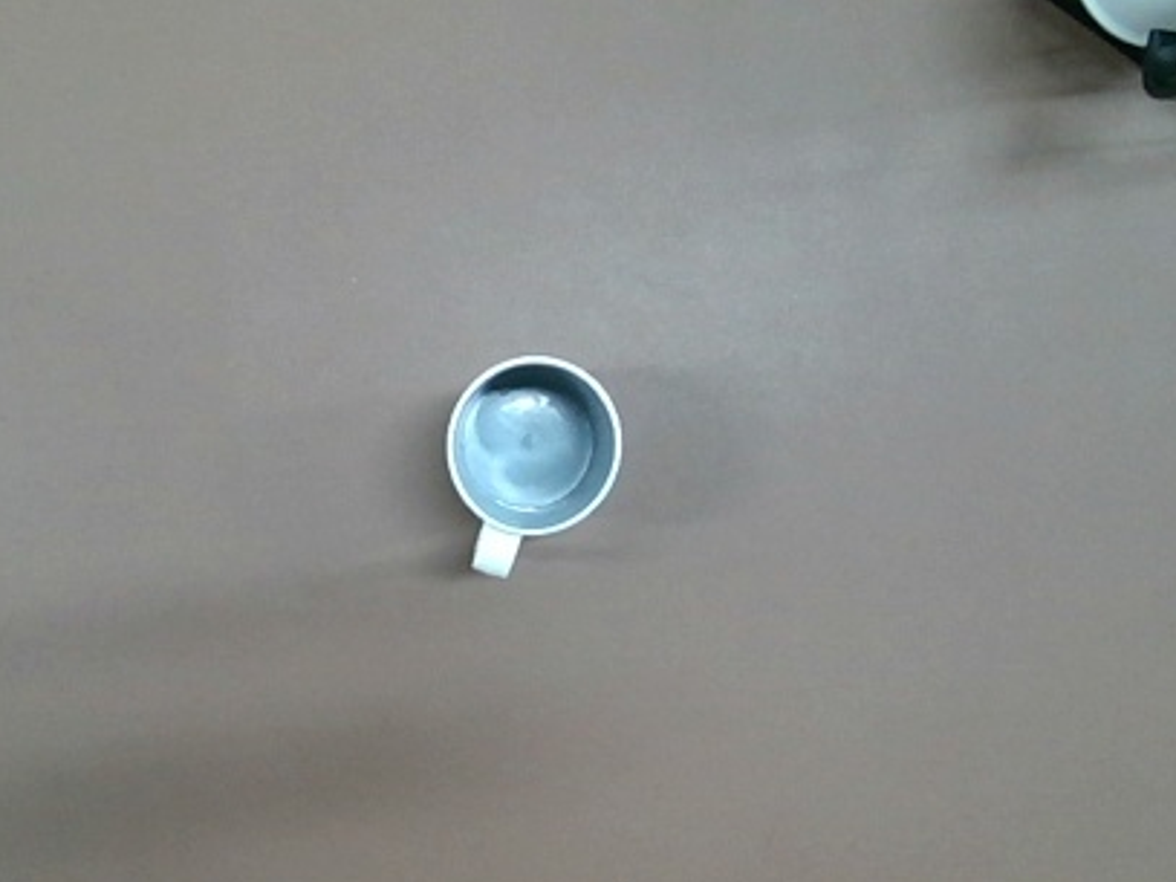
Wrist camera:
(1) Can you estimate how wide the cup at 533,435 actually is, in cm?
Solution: ~9.1cm.
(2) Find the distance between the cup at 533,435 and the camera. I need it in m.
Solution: ~0.610m.
